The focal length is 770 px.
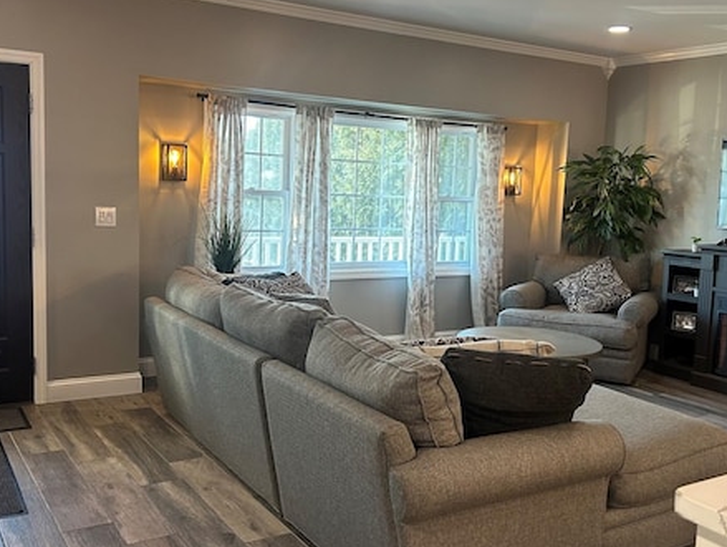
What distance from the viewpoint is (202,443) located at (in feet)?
13.7

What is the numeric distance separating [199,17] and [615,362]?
3.81 m

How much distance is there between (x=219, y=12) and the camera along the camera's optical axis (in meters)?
5.15

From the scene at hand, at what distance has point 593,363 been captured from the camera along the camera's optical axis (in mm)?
5668

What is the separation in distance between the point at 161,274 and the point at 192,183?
27.2 inches

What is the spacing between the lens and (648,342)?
6.26 metres

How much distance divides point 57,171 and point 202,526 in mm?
2546

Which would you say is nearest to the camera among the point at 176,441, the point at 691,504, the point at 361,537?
the point at 691,504

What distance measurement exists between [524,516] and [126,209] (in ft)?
11.3

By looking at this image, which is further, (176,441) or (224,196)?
(224,196)

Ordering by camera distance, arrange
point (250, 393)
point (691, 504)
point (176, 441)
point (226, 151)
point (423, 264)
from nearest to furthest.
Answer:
1. point (691, 504)
2. point (250, 393)
3. point (176, 441)
4. point (226, 151)
5. point (423, 264)

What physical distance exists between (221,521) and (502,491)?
1396mm

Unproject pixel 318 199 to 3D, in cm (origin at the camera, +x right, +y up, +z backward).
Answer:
(-34, 58, -602)

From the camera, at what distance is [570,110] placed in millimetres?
6781

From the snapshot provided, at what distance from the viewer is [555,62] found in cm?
664

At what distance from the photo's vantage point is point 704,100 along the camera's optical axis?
6134mm

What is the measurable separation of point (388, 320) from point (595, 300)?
69.4 inches

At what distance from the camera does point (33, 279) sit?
15.8 ft

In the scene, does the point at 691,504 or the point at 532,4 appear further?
the point at 532,4

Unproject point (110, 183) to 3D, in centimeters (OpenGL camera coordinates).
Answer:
(-159, 57, -495)

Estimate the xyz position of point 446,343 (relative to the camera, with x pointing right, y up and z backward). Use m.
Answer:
(0.37, -0.31, -3.40)

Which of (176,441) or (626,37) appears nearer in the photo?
(176,441)

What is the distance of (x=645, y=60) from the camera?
658cm
